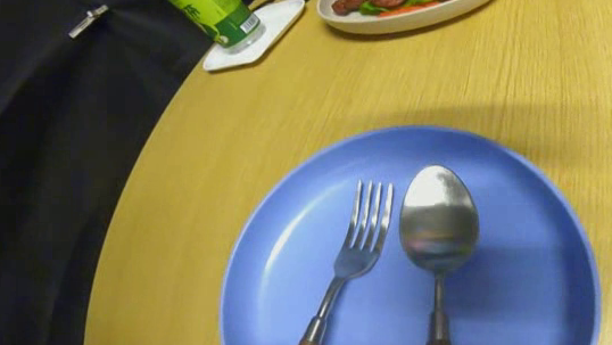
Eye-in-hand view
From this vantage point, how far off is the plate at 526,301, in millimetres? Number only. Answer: 134
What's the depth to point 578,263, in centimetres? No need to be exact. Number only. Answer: 12
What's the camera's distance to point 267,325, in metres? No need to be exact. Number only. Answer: 0.20
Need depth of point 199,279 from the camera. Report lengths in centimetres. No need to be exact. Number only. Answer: 27
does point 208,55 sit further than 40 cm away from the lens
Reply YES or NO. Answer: YES
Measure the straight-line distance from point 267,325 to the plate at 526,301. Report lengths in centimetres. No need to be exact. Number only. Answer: 15
